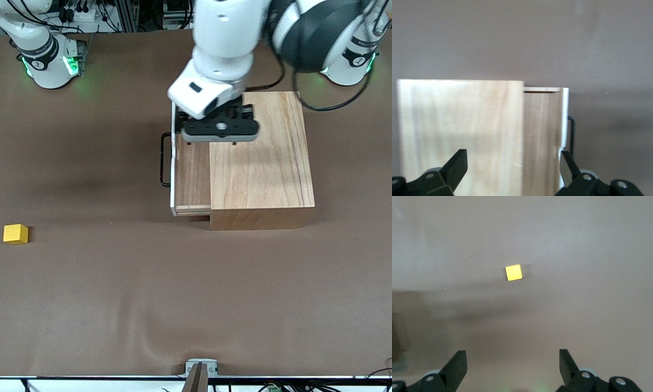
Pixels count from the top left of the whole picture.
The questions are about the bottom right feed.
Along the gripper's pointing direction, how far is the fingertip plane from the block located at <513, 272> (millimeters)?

403 millimeters.

